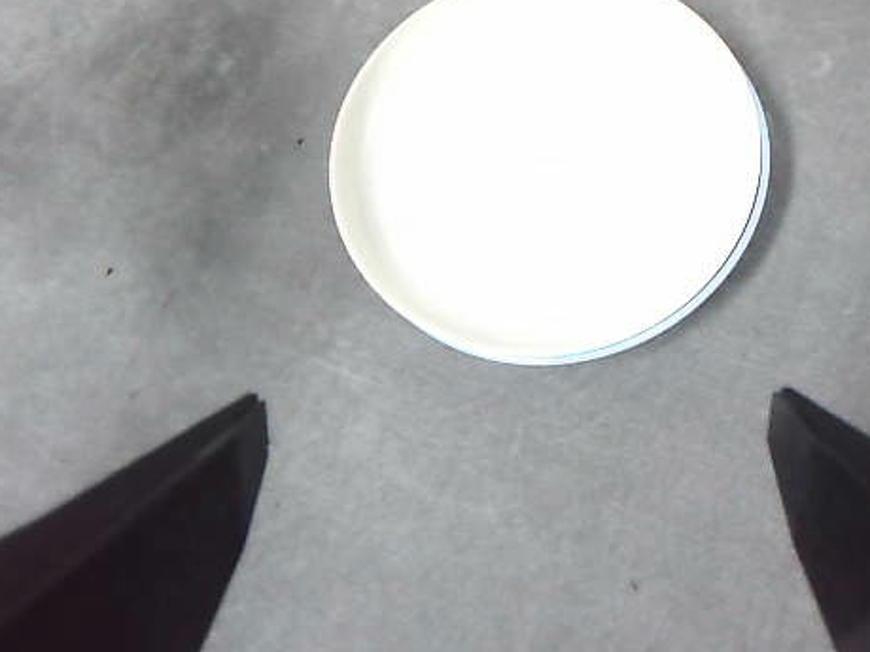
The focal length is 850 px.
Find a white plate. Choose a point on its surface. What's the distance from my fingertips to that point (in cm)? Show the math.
Where the fingertips would meet: pixel (525, 419), depth ≈ 12.3 cm
White plate: pixel (551, 140), depth ≈ 43.2 cm
Ahead = object depth - fingertip depth = 43.2 - 12.3 = 30.9 cm
Right of the fingertips ≈ 1.6 cm
Down from the fingertips ≈ -6.7 cm
Total distance = √(ahead² + right² + down²) = √(30.9² + 1.6² + (-6.7)²) = 31.7 cm
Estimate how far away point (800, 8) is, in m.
0.440
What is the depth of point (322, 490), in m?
0.384
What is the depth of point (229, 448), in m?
0.107
